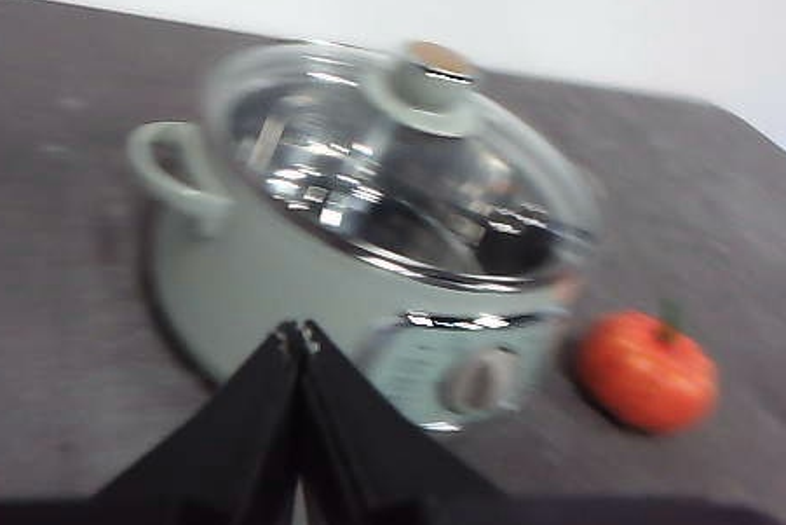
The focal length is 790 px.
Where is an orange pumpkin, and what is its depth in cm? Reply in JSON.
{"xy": [642, 368], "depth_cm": 50.4}
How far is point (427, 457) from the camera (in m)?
0.09
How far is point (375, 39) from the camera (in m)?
0.96
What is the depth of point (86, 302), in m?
0.47
